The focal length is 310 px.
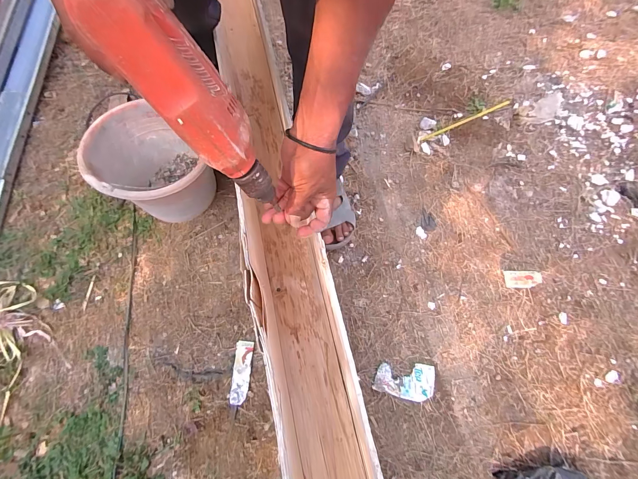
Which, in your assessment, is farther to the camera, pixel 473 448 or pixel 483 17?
pixel 483 17

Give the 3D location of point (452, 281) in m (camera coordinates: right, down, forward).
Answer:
(0.307, 0.096, 0.718)

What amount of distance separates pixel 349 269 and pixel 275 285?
0.196 meters

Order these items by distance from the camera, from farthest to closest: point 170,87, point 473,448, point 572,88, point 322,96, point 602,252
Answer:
1. point 572,88
2. point 602,252
3. point 473,448
4. point 322,96
5. point 170,87

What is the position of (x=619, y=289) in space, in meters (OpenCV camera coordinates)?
(0.649, 0.107, 0.673)

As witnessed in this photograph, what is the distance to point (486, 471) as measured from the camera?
1.951 feet

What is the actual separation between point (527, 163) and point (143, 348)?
1.039 metres

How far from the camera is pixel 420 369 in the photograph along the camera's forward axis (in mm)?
656

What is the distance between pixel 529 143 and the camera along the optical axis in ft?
2.715

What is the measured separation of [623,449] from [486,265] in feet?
1.335

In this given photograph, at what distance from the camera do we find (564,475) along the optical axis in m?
0.536

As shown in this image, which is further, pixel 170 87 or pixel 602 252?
pixel 602 252

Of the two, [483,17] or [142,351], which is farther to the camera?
[483,17]

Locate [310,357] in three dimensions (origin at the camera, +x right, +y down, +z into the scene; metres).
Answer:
(-0.017, 0.223, 0.589)

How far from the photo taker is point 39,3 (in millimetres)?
1121

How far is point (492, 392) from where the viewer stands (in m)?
0.634

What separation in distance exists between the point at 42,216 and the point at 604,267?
1409 mm

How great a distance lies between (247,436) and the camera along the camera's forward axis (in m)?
0.621

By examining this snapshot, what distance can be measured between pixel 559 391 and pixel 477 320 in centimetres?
19.5

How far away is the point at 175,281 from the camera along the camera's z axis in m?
0.753

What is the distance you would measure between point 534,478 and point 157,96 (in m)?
0.780

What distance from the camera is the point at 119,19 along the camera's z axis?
0.662 ft

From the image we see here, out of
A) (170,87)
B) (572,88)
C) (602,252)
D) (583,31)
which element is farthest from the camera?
(583,31)
